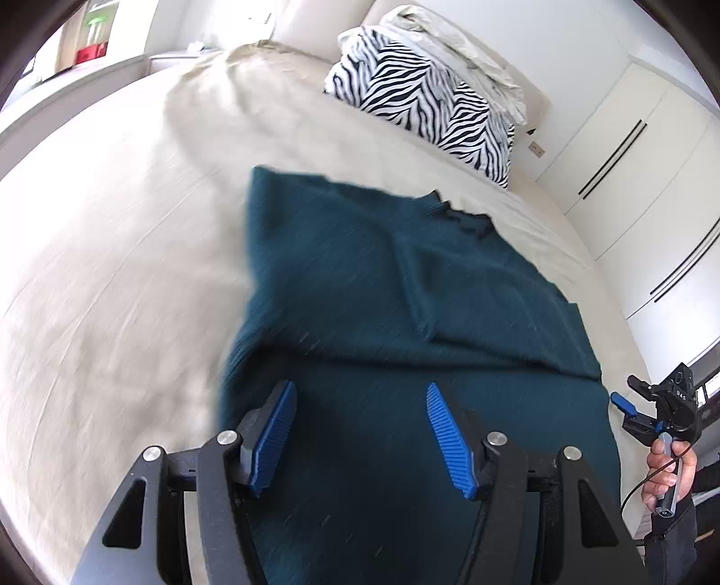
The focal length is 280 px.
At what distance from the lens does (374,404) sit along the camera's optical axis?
0.443 ft

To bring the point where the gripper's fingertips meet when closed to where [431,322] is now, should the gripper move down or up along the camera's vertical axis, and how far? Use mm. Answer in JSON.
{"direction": "up", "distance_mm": 27}

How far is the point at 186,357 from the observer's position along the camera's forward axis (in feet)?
0.36

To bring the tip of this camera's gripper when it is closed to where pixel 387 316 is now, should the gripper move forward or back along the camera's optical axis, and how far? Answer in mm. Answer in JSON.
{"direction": "forward", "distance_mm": 41}

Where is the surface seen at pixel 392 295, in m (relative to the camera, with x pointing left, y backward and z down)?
(-0.020, -0.183, -0.011)

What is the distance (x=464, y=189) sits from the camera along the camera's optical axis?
0.44 meters

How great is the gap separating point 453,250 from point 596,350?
406 millimetres

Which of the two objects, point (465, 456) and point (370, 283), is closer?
point (465, 456)

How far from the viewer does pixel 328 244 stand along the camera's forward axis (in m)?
0.18

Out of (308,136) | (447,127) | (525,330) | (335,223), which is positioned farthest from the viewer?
(447,127)

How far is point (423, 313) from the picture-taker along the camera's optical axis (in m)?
0.19

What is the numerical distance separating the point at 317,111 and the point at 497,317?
0.43 metres

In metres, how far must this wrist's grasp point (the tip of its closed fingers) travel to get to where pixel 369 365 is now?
0.02

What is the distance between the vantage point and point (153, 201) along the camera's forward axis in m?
0.14

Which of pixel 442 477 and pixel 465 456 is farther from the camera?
pixel 442 477

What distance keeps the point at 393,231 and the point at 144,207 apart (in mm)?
200

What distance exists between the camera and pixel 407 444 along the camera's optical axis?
130mm

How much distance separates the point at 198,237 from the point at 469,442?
0.17 m

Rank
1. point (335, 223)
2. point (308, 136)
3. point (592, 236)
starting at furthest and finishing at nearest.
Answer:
1. point (592, 236)
2. point (308, 136)
3. point (335, 223)

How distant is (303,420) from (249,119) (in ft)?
1.17

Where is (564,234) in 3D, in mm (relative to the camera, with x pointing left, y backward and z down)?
(-707, -745, -269)

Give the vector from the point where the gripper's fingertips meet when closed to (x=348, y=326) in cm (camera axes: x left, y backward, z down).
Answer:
(0.7, -2.2, -2.6)

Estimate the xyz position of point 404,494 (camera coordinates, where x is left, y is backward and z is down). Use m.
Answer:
(-0.021, -0.114, 0.090)

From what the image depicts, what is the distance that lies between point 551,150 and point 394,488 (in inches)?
105.46

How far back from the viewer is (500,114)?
63.3 cm

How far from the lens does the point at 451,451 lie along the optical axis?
0.264 ft
